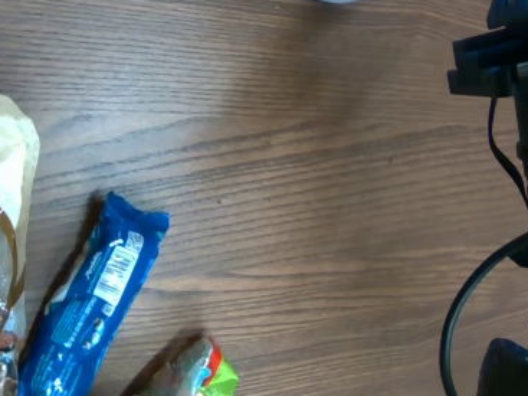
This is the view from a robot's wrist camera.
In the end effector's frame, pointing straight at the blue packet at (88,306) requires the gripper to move down.
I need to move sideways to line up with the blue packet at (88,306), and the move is 8.7 centimeters left.
